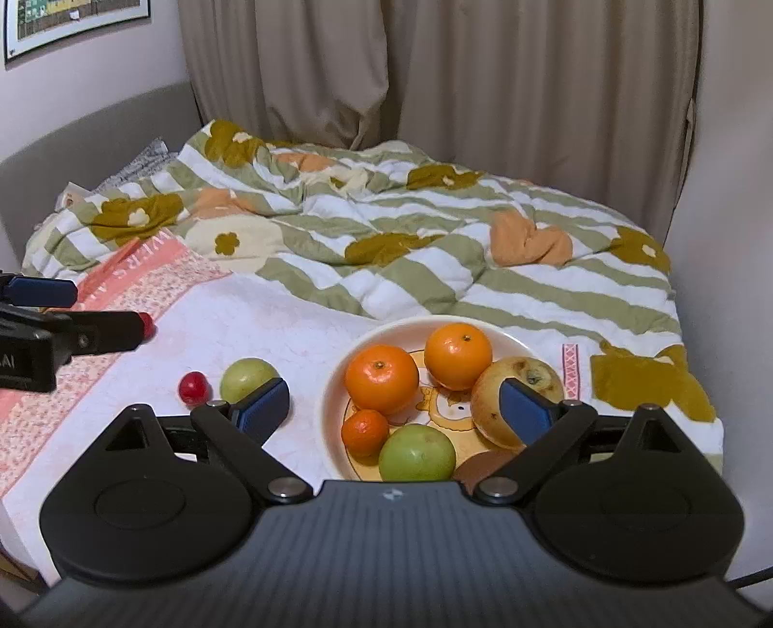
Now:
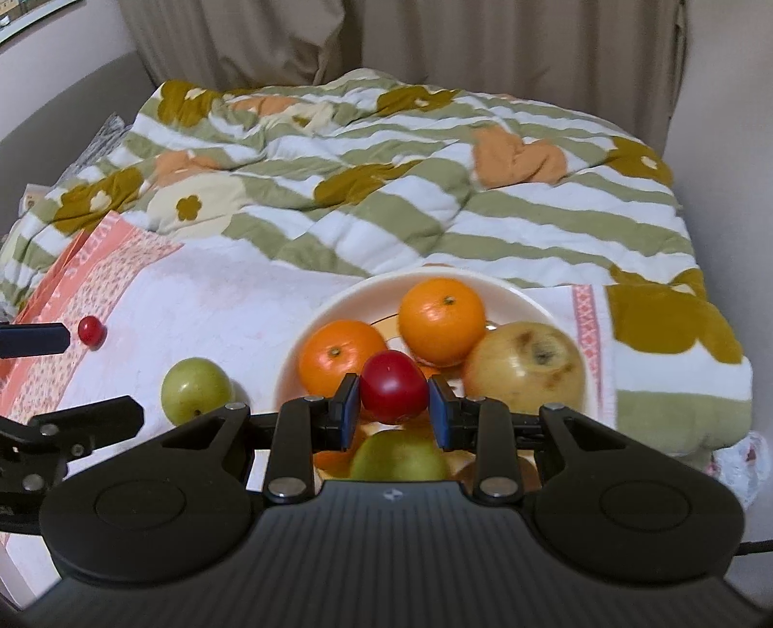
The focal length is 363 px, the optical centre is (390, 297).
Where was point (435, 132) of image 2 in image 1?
[458, 210]
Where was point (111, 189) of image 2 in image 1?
[150, 209]
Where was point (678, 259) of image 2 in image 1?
[664, 337]
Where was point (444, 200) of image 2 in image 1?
[461, 272]
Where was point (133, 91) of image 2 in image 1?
[180, 119]
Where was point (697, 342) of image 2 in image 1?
[671, 402]
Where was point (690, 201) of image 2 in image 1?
[685, 287]
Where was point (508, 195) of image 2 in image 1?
[517, 274]
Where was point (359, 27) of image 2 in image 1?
[400, 101]
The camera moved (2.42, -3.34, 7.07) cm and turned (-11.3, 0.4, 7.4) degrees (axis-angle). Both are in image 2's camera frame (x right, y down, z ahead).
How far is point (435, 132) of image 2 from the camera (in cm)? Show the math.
In image 1: (458, 210)
Lens distortion: too large to triangulate
Depth by eye ≈ 81.0 cm
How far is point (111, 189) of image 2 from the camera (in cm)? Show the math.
In image 1: (150, 209)
Lens distortion: too large to triangulate
Depth by eye ≈ 79.1 cm
